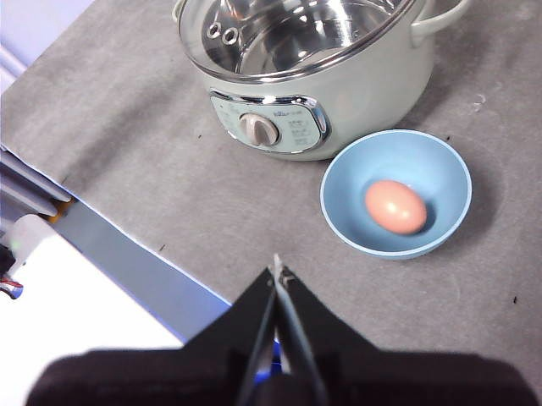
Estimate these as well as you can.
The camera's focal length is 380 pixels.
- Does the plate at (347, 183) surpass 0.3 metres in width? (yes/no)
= No.
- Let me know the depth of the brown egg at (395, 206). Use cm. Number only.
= 33
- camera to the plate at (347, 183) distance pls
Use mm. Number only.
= 364
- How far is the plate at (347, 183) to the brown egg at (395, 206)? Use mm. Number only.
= 53
